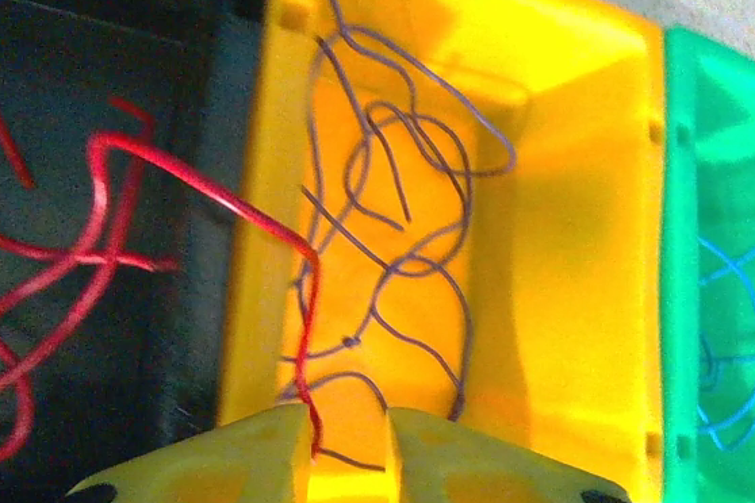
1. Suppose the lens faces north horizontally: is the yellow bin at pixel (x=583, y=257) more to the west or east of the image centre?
east
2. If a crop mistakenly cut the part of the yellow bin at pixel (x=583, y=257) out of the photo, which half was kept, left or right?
left
